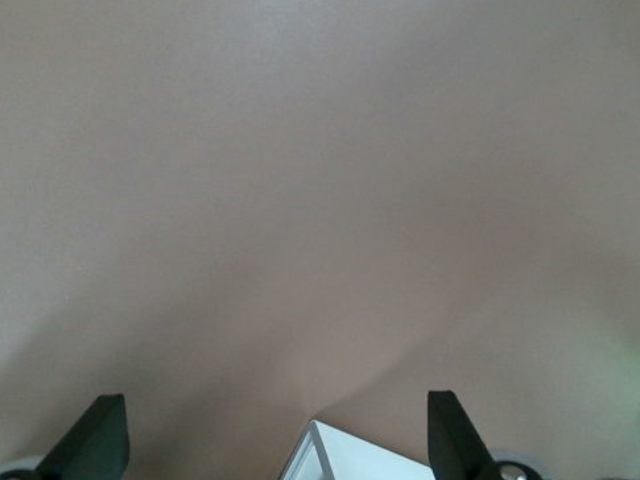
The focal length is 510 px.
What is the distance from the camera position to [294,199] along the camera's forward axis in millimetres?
493

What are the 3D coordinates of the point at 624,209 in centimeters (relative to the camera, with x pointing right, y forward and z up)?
(33.6, 56.3, 3.5)

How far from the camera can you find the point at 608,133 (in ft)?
1.773

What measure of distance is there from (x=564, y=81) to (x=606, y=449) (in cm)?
43.9

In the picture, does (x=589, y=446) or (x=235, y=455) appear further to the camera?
(x=589, y=446)

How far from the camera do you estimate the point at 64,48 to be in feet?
1.402

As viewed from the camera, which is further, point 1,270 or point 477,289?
point 477,289

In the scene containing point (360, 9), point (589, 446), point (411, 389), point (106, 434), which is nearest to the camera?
point (106, 434)

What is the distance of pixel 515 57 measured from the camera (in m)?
0.503

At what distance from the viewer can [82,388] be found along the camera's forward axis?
0.494m

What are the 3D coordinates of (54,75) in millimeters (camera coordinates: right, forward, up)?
(-231, 431, 143)

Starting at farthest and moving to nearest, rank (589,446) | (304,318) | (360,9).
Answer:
1. (589,446)
2. (304,318)
3. (360,9)

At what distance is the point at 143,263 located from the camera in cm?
47.9

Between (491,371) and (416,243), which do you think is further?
(491,371)

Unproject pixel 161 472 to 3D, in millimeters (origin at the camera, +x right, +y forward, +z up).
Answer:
(-161, 527, -237)

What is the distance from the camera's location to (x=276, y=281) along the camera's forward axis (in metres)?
0.507

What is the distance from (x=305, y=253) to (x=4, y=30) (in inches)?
12.98

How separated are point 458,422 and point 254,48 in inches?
16.00

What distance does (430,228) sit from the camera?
20.69 inches

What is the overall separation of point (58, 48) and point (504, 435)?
60.9 cm

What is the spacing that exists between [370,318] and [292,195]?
0.152 meters

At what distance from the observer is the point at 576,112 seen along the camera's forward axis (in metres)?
0.528

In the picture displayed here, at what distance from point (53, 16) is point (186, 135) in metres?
0.148
